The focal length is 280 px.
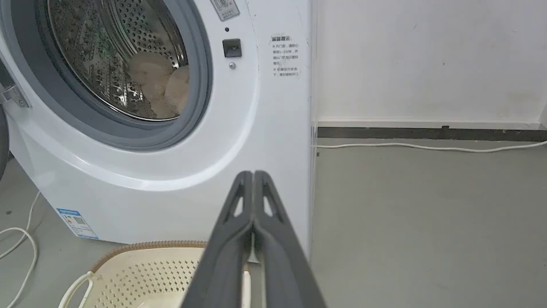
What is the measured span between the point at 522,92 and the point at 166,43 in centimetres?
97.2

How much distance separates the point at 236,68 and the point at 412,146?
0.756 m

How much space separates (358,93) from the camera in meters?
0.904

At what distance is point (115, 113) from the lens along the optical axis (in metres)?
0.540

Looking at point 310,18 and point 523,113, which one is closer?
point 310,18

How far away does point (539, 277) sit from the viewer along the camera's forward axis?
1.894 feet

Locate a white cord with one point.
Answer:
(431, 147)

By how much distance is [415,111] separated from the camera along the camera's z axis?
2.983 ft

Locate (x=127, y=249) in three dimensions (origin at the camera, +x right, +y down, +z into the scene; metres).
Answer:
(-0.280, 0.183, 0.506)

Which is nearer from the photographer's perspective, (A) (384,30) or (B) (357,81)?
(A) (384,30)

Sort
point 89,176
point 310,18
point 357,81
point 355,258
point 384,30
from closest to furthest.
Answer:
1. point 310,18
2. point 89,176
3. point 355,258
4. point 384,30
5. point 357,81

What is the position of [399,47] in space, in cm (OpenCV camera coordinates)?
(34.2, -29.0, 81.0)

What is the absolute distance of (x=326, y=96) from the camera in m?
0.918

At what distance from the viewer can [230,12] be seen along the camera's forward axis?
32.8 centimetres

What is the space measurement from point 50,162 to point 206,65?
16.18 inches

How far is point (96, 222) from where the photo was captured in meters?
0.625

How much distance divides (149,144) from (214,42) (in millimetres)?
220

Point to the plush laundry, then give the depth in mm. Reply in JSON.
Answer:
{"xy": [161, 88], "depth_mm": 669}

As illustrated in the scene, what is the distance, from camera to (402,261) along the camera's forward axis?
63.2 cm
